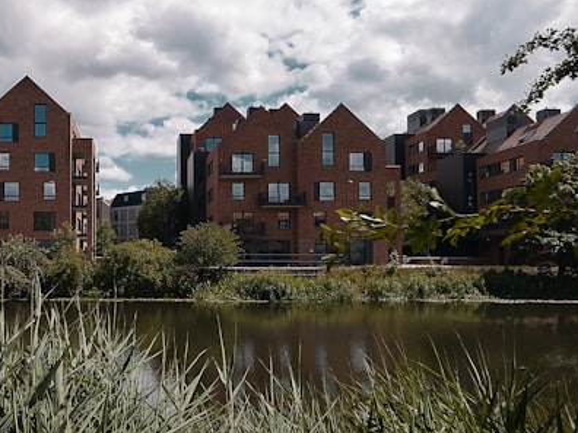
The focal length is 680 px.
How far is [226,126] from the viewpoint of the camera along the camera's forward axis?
46.4 metres

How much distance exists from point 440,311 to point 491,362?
460 inches

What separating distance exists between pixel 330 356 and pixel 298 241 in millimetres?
24897

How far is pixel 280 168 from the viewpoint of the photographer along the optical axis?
4306 cm

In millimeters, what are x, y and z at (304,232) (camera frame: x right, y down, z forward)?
(675, 869, 42069)

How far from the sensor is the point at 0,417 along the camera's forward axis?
9.11 feet

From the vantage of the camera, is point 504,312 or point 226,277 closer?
point 504,312

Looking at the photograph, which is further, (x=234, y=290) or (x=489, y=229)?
(x=489, y=229)

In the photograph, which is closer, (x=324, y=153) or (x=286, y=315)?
(x=286, y=315)

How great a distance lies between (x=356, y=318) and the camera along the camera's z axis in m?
25.1

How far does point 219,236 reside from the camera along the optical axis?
113ft

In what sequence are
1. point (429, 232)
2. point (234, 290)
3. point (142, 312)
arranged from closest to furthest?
point (429, 232) → point (142, 312) → point (234, 290)

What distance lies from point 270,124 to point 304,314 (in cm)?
1915

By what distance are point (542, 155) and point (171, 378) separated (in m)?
42.2

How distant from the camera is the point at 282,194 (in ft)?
140

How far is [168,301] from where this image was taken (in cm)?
3069

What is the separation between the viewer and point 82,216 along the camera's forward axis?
4372cm

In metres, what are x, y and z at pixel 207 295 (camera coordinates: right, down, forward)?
(-3.82, 3.54, 31.30)

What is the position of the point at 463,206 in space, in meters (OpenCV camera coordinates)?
(11.48, -0.91, 49.90)

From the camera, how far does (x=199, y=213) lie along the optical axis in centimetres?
4992

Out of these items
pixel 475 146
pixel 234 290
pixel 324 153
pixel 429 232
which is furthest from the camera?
pixel 475 146

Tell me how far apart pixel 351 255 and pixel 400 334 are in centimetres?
2137

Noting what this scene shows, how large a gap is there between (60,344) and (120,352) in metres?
0.46
